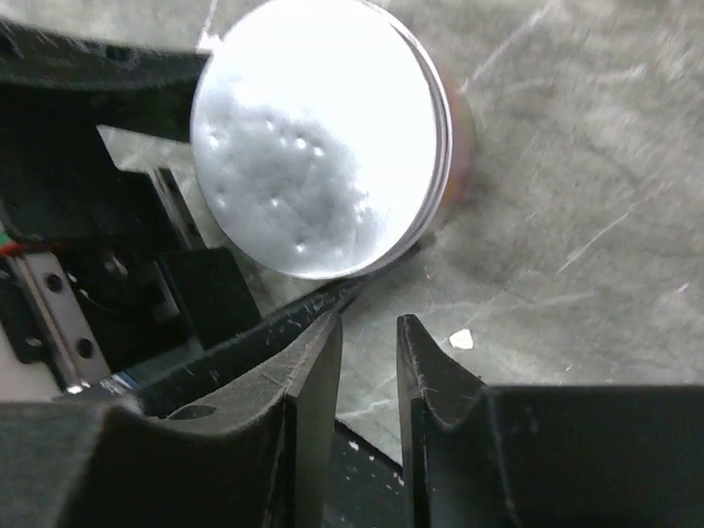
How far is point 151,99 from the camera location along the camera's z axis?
0.165m

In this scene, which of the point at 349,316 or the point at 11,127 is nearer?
the point at 11,127

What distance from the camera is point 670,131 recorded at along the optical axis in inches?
6.07

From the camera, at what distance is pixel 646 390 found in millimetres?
33

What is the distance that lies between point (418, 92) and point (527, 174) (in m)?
0.072

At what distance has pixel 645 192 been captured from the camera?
16.1cm

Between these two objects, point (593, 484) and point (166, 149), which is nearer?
point (593, 484)

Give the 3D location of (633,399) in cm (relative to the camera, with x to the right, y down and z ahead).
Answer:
(2.0, 1.0, 3.3)

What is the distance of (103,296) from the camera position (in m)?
0.163

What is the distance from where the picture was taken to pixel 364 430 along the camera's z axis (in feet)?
0.762

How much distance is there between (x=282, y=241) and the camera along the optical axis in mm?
151

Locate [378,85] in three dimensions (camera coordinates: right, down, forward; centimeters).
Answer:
(0.7, -4.8, 12.9)

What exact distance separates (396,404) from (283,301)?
0.073 metres

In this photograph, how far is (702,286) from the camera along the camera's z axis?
0.521 feet

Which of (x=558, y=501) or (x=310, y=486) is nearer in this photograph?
(x=558, y=501)

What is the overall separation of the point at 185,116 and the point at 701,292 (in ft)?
0.651

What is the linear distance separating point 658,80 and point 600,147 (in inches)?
1.08

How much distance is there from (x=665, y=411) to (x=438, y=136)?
10.3 centimetres

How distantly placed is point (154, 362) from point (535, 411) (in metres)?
0.154

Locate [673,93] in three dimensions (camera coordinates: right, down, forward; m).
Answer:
(0.108, -0.057, 0.152)

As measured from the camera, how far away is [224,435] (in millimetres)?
51

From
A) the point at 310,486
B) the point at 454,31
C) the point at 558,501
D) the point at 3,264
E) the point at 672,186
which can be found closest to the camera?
the point at 558,501

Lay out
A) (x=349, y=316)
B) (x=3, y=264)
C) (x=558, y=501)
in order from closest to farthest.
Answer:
(x=558, y=501) → (x=3, y=264) → (x=349, y=316)
